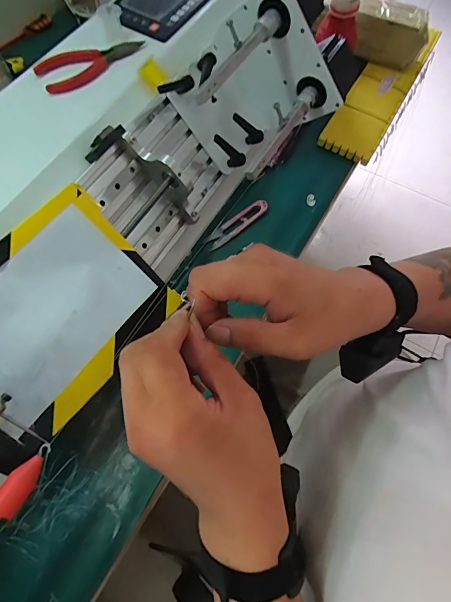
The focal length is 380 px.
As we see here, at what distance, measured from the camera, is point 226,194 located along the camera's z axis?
50.2cm

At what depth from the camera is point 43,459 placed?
0.911ft

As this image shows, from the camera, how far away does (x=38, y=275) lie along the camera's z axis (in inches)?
12.97

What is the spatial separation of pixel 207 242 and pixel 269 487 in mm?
319

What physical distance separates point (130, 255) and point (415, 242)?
62.59 inches

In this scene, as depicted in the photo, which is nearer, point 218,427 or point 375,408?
point 218,427

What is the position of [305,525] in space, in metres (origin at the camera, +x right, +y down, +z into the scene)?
(0.069, 0.192, 0.324)

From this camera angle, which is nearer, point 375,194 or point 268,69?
point 268,69

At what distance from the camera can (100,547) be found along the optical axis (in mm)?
357

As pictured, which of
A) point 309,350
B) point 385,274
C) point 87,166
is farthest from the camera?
point 87,166

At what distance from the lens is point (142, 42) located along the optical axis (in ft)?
1.498

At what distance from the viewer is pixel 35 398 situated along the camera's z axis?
0.322 metres

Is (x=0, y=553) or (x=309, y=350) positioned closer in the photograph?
(x=309, y=350)

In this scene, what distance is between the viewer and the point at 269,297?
0.853ft

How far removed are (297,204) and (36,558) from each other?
0.497 meters

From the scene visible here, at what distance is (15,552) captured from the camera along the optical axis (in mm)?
350

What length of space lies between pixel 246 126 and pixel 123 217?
0.185m

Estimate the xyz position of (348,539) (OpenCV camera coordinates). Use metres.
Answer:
(0.089, 0.171, 0.272)

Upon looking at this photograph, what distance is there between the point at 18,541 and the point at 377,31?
2.638 feet

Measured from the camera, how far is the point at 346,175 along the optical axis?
1.849ft

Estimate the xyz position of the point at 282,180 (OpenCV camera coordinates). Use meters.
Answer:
(0.080, -0.168, 0.538)

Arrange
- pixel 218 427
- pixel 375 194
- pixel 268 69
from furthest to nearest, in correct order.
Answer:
pixel 375 194 → pixel 268 69 → pixel 218 427

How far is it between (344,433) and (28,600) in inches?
12.74
